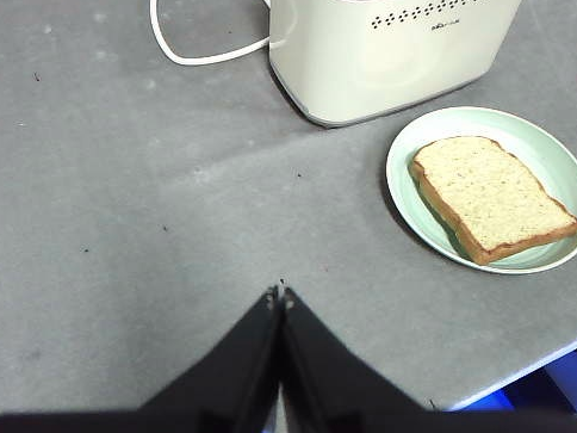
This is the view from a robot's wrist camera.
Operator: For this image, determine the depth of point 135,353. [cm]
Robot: ~45.1 cm
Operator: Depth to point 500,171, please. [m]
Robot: ~0.533 m
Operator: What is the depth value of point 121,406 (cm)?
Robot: ~42.9 cm
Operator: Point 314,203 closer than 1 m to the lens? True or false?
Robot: True
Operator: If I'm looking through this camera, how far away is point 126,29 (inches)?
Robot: ~26.2 in
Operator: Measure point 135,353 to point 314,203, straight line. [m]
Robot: ~0.216 m
